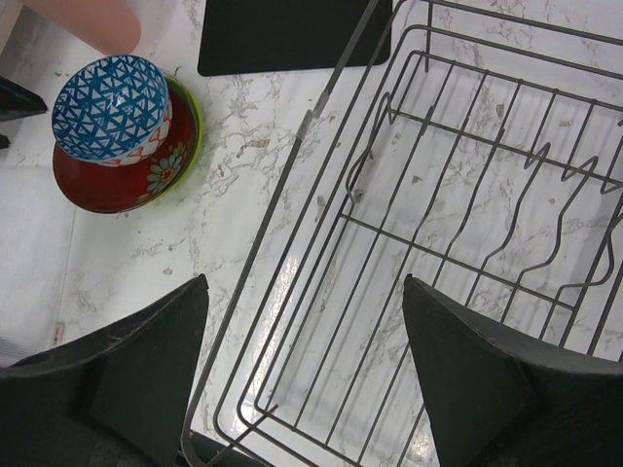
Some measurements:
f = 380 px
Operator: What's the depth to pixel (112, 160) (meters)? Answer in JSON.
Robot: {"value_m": 0.354}
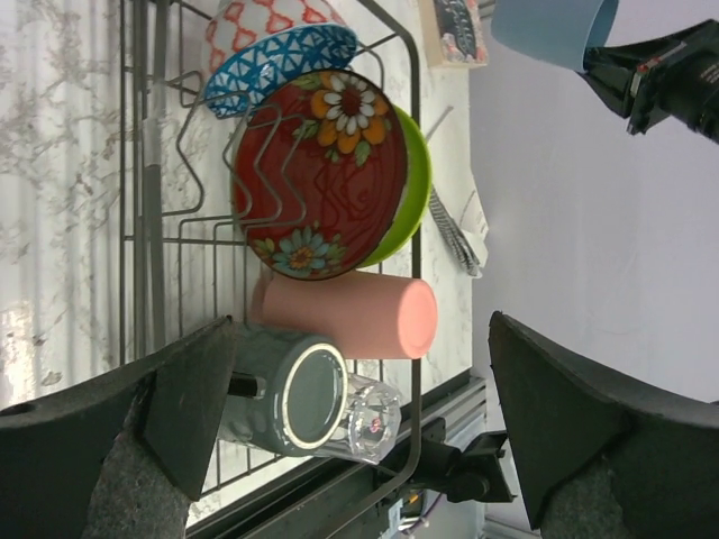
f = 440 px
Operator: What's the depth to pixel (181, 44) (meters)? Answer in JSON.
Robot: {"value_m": 0.334}
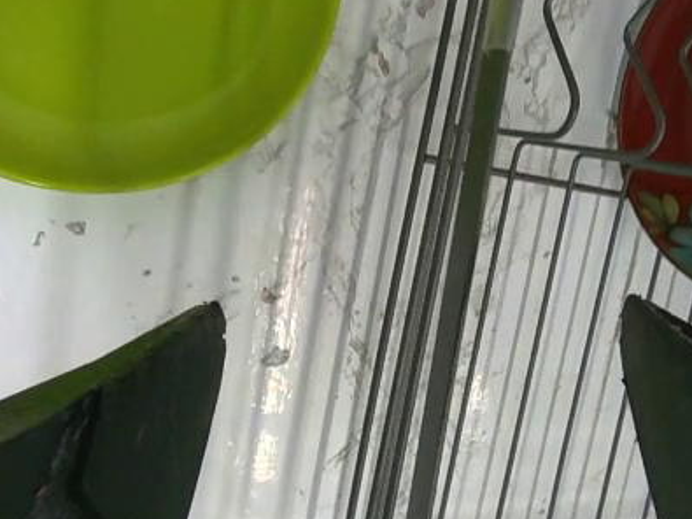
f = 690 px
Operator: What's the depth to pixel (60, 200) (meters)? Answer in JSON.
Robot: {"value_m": 0.235}
